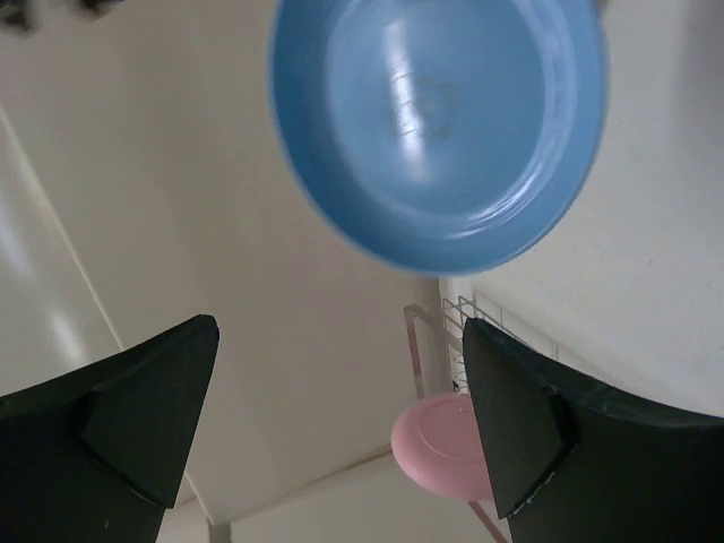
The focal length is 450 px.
The camera's distance to the pink plate at column 436, row 445 comes out to 23.3 in.
The z-distance from the camera to the blue plate at column 441, row 126 is 10.0 in.
The estimated depth of the point at column 491, row 48 from the camera is 8.7 in.
The point at column 567, row 336 is at a depth of 20.4 in.
Measured in 3D, the distance from the point at column 637, row 194 to the point at column 309, row 270 is 18.8 in.
Measured in 3D, the distance from the blue plate at column 441, row 126 to the pink plate at column 436, row 445 is 18.2 in.
The distance separating the point at column 508, row 317 and the point at column 416, row 86 is roughly 17.3 in.
